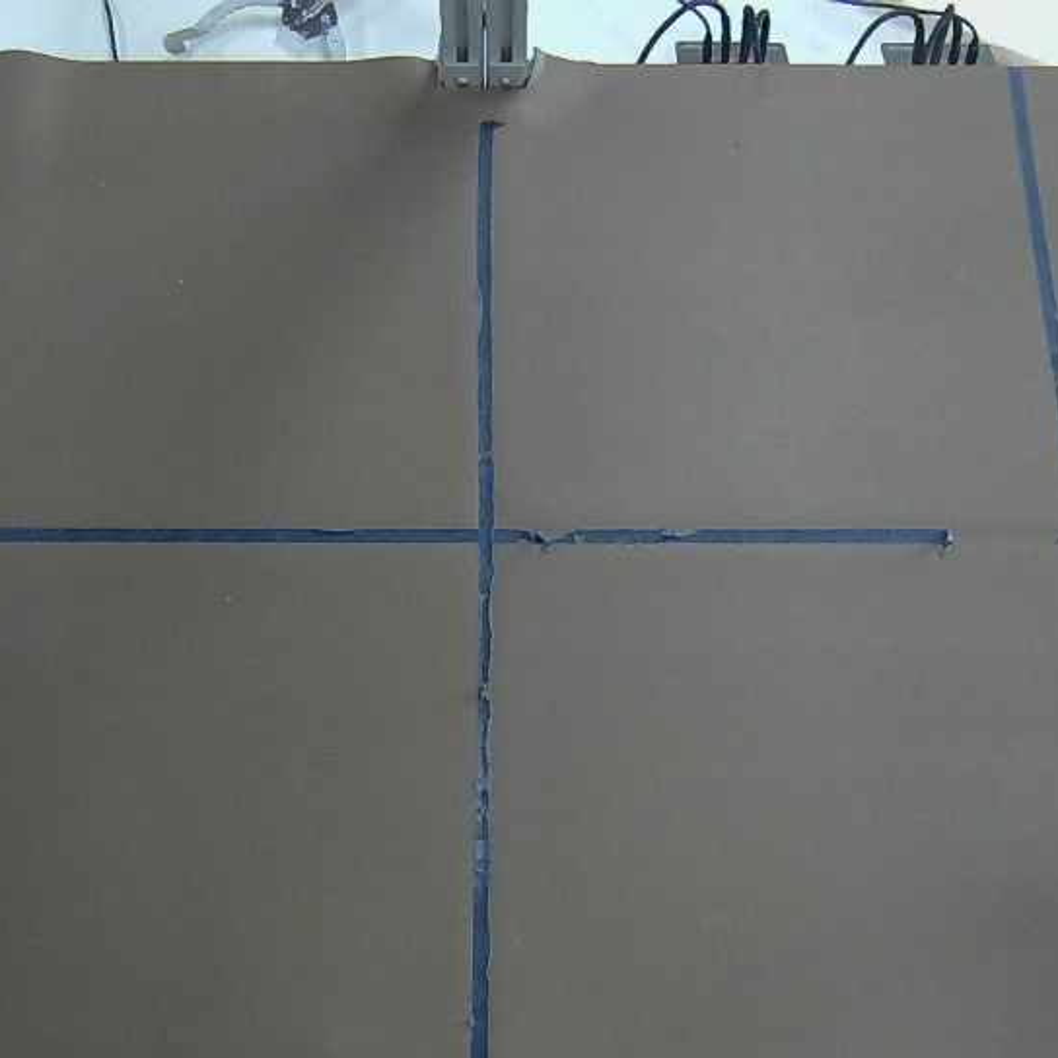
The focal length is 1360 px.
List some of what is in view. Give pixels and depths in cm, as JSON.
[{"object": "aluminium frame post", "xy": [483, 41], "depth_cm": 99.1}]
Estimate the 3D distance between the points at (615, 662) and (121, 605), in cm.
32.1
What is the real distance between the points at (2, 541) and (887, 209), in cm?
66.6
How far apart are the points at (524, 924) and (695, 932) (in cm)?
10.1
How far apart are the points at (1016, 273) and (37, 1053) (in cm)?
83.6
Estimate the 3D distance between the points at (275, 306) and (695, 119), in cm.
34.9
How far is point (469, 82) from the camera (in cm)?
101.8
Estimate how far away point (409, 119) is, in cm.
102.0
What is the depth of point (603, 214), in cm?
98.8
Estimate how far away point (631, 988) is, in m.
0.794
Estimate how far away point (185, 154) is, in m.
1.012
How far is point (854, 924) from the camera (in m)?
0.810
